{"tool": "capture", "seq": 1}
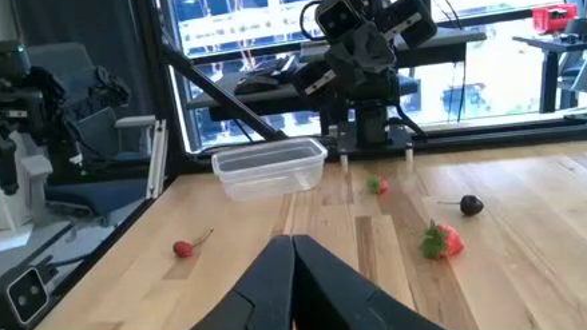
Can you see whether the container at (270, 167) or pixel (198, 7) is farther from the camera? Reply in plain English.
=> That's pixel (198, 7).
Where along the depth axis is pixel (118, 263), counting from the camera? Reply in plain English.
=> Its depth is about 49.6 cm.
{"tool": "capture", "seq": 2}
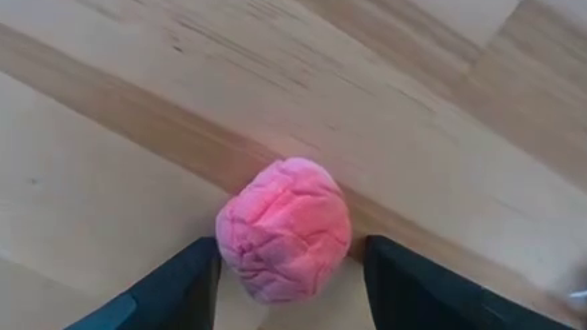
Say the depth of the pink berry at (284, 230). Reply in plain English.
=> Somewhere near 9.6 cm.
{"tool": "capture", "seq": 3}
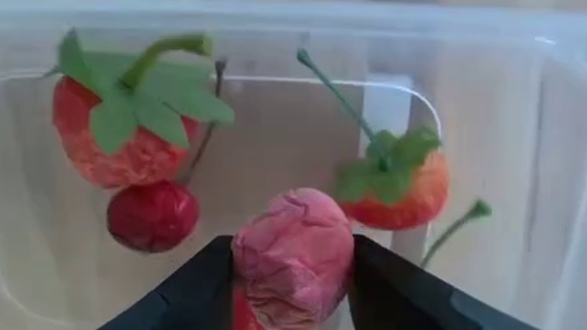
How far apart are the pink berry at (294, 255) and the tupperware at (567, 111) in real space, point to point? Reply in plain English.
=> Somewhere around 9.5 cm.
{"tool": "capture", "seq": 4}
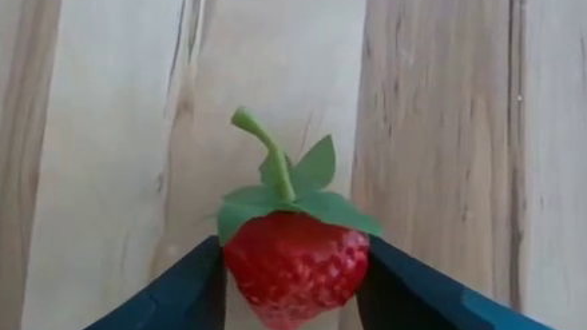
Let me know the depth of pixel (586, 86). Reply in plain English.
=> About 12.7 cm.
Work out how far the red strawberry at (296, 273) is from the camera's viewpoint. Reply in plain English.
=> The red strawberry at (296, 273) sits about 9.0 cm away.
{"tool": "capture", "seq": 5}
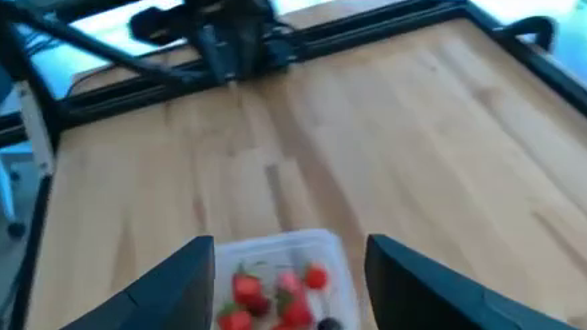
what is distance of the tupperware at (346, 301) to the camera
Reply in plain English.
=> Close to 44.7 cm.
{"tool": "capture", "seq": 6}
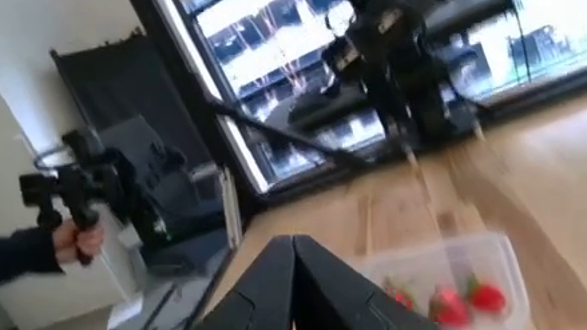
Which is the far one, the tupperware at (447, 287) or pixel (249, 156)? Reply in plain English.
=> Pixel (249, 156) is farther.
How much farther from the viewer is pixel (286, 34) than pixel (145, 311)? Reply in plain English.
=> About 82.2 cm further away.
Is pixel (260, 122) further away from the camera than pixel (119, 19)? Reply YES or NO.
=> NO
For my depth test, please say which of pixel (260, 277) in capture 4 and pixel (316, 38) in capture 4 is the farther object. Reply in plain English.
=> Pixel (316, 38) in capture 4 sits farther back.
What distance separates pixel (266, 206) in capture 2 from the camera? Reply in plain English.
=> It's about 9.7 cm away.
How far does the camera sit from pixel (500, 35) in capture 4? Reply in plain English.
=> I'd estimate 12.9 cm.
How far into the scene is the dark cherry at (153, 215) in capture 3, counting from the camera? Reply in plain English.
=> Looks like 10.6 cm.
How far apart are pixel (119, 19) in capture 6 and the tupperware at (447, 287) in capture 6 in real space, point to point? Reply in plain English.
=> Looks like 364.3 cm.
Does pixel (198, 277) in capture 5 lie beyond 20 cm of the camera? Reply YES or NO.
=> NO
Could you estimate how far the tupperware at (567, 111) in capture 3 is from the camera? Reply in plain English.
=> Its depth is about 13.2 cm.
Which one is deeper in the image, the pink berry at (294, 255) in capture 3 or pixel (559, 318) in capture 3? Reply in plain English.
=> It would be pixel (559, 318) in capture 3.
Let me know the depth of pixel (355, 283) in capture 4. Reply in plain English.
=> Around 9.5 cm.
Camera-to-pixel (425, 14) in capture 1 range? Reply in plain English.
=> It's 57.0 cm away.
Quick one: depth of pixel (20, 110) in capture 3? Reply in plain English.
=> Roughly 12.7 cm.
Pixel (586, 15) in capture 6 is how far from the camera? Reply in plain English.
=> Close to 321.5 cm.
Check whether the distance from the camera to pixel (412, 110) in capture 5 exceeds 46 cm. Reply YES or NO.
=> YES
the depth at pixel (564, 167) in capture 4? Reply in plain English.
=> The camera is 12.5 cm from pixel (564, 167) in capture 4.
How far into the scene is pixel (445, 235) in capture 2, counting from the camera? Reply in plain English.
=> About 12.1 cm.
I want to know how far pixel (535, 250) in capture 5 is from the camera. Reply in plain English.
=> 48.5 cm from the camera.
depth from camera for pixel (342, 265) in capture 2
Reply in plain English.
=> Estimated at 11.8 cm.
